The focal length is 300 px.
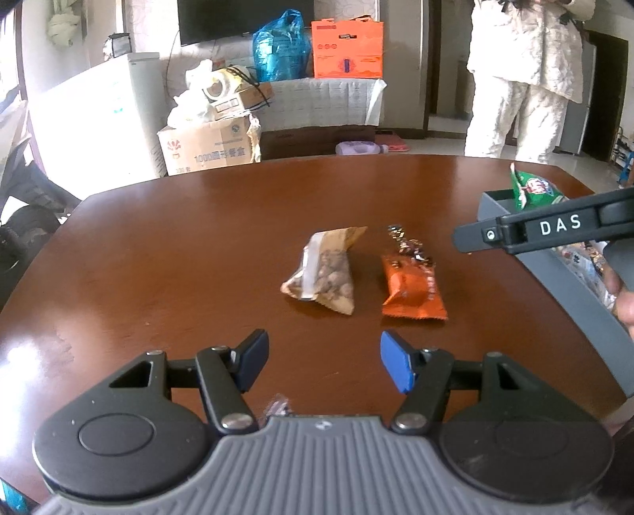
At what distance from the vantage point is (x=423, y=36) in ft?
5.418

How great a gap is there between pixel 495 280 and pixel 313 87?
167.1 centimetres

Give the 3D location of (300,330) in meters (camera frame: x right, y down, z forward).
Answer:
(-0.018, 0.059, 0.235)

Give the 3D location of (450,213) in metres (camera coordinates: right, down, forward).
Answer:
(0.176, -0.064, 0.373)

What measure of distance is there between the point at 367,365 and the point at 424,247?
0.533ft

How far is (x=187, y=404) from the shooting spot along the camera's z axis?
18.1 centimetres

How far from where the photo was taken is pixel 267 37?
1.382 m

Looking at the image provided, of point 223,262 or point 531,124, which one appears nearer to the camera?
point 223,262

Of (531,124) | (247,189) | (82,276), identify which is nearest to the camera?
(82,276)

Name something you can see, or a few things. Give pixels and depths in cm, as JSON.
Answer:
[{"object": "nut pouch", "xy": [325, 273], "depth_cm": 24.9}]

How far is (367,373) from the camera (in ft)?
0.663

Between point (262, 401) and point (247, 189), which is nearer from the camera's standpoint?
point (262, 401)

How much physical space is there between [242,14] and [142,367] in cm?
225.1

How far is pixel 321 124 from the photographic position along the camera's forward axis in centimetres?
172.1

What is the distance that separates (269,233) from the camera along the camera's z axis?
345mm

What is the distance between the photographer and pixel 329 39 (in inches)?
53.79

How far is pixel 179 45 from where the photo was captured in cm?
153.7

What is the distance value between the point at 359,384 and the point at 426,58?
2.417 meters
